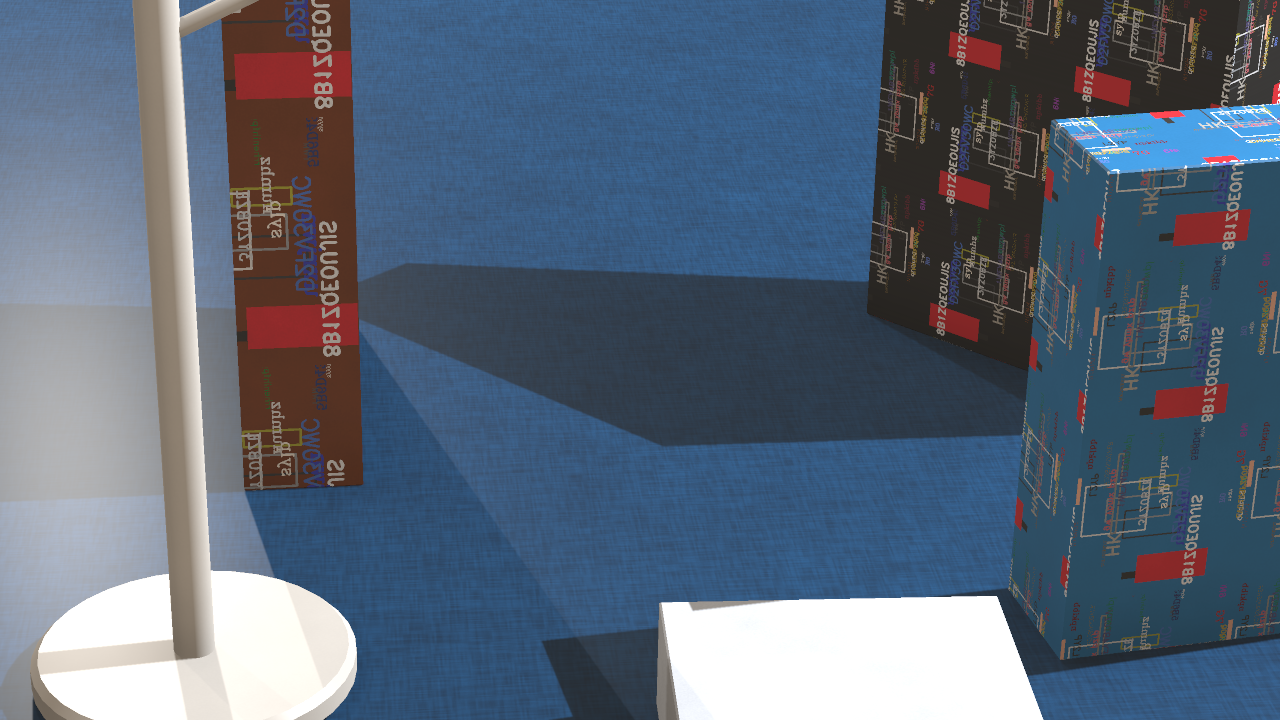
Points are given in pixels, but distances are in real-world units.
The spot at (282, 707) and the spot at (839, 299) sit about 0.49 meters from each other.
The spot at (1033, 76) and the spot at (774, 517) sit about 0.26 meters from each other.
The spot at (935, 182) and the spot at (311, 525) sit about 0.37 meters from each other.
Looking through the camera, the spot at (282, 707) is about 1.04 meters away.
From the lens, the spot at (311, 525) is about 1.20 meters away.
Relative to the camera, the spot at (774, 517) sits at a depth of 1.22 meters.
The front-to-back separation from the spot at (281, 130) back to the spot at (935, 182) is 0.20 meters.
